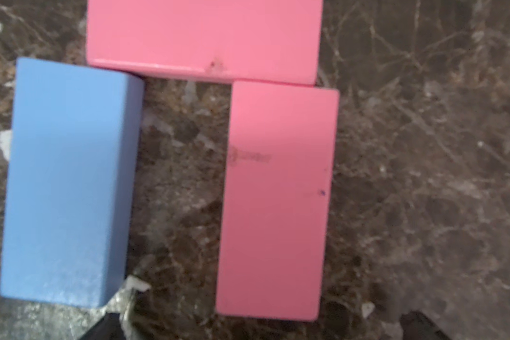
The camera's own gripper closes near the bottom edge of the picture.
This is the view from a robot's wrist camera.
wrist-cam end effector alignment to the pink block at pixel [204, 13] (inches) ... left 0.6; up 3.1
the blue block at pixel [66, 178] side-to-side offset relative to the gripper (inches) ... left 2.1
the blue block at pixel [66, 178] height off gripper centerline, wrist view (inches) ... up 1.7
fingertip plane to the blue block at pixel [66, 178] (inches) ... 0.4
